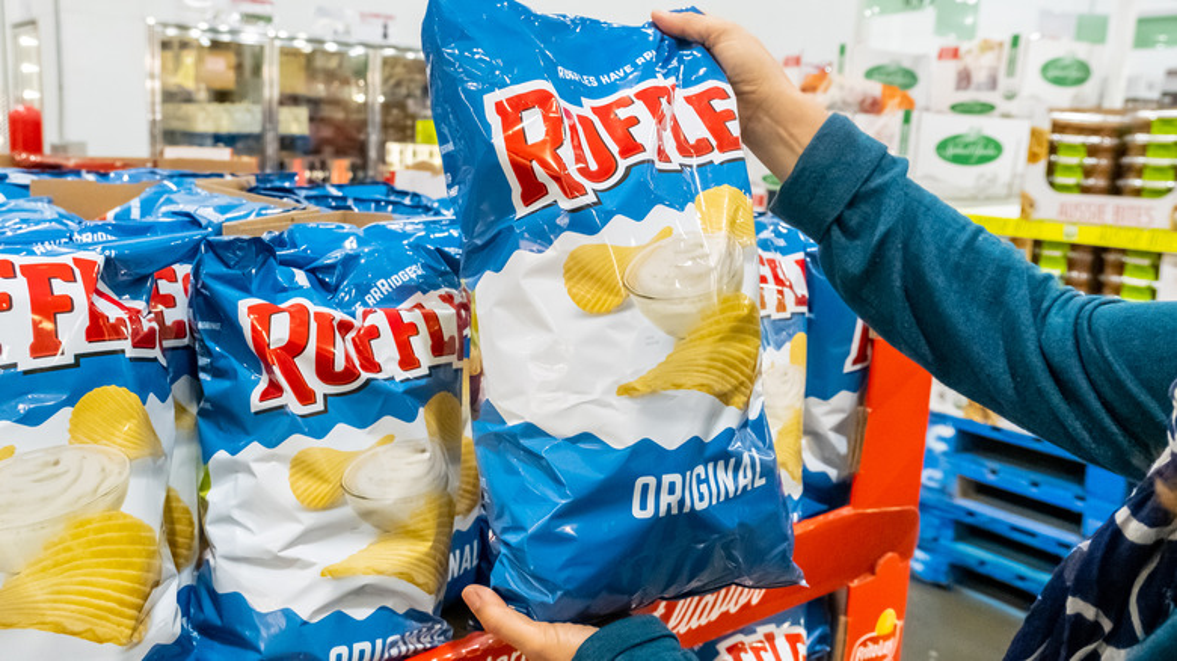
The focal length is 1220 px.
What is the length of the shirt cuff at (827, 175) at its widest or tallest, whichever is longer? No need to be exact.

about 0.1 m

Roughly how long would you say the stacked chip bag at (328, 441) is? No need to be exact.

about 0.4 m

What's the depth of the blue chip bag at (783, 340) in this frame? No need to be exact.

about 1.4 m

